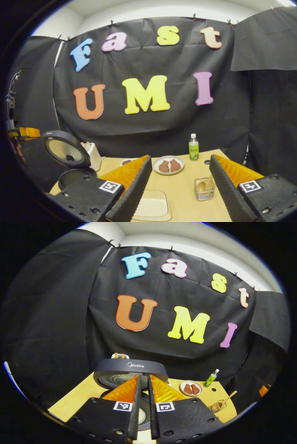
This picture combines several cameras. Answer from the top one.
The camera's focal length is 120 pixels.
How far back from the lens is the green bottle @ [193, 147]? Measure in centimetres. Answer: about 65.8 cm
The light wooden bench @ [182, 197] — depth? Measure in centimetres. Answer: about 38.6 cm
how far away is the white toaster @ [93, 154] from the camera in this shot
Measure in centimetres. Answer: about 70.3 cm
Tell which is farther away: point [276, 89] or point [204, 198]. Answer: point [276, 89]
